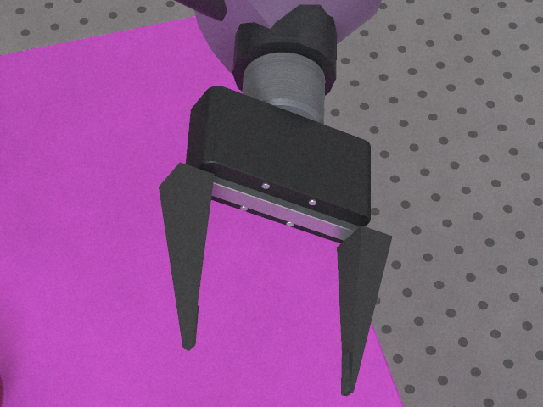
What distance is the spot at x=361, y=354 from the camera at? Report lengths in cm.
about 82.8 centimetres
From this vantage point, how far off is the spot at x=76, y=138? Report lengths in cm.
about 116.4 centimetres
Depth estimate for the spot at x=279, y=11, please. Report lengths in cm.
about 90.7 centimetres
